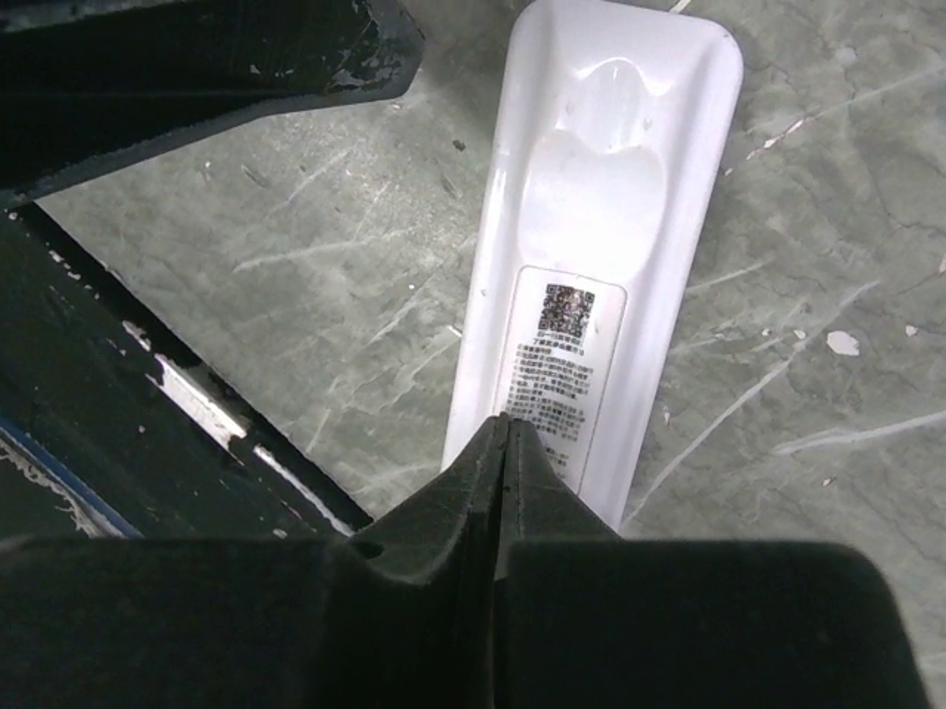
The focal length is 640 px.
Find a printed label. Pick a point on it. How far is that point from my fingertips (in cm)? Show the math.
Where the fingertips would meet: pixel (508, 432), depth ≈ 14.9 cm
Printed label: pixel (566, 306), depth ≈ 14.0 cm
Forward = object depth − fingertip depth = 14.0 − 14.9 = -0.9 cm
Right of the fingertips ≈ 1.3 cm
Down from the fingertips ≈ -2.8 cm
Straight-line distance = √(forward² + right² + down²) = √((-0.9)² + 1.3² + (-2.8)²) = 3.2 cm
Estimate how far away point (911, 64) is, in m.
0.135
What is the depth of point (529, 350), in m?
0.144
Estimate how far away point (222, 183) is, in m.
0.170
